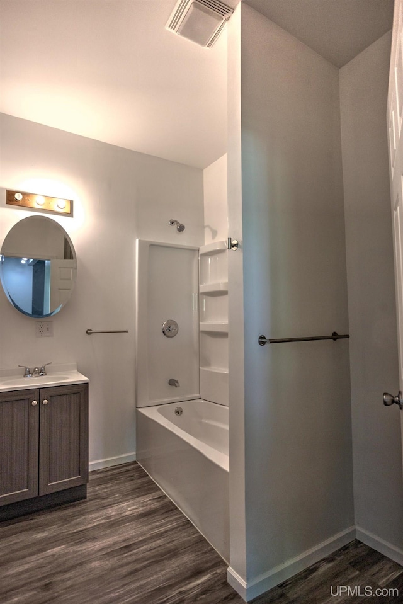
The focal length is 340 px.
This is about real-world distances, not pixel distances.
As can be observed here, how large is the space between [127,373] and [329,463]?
5.98ft

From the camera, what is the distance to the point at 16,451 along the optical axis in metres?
2.10

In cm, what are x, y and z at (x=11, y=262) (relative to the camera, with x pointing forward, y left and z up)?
(251, 142, 30)

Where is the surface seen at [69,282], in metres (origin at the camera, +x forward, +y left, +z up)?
(2.72, 1.07, 0.16)

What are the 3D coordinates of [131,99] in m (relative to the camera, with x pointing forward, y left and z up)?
(2.39, 0.50, 1.44)

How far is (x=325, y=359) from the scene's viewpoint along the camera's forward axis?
6.09 feet

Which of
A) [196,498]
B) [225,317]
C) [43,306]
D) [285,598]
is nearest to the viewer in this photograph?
[285,598]

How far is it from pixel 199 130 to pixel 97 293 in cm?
162

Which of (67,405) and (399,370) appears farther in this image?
(67,405)

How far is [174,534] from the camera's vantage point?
1933 mm

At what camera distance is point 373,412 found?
1.83 metres

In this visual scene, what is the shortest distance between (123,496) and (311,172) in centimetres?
244

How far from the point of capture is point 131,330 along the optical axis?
305 cm

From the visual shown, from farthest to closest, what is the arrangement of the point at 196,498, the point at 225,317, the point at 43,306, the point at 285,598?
the point at 225,317 > the point at 43,306 > the point at 196,498 > the point at 285,598

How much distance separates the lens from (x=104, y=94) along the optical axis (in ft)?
7.68

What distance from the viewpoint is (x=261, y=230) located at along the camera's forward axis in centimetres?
163

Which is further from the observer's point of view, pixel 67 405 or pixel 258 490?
pixel 67 405

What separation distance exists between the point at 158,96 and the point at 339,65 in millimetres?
1190

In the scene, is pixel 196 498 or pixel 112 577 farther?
pixel 196 498

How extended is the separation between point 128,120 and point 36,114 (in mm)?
697

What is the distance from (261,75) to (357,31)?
2.12 ft

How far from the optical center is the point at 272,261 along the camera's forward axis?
1662mm

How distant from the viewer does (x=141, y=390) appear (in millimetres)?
3027
